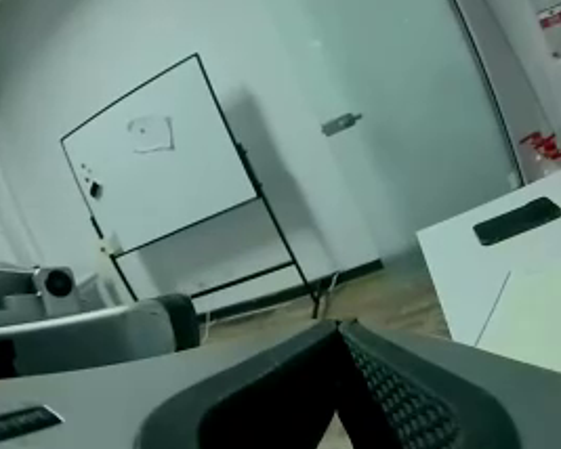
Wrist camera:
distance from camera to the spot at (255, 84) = 1.84 m
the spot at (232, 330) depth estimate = 2.31 m
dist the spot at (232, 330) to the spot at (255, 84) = 1.68 m
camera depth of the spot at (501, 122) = 1.30 m
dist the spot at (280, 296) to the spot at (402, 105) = 1.54 m
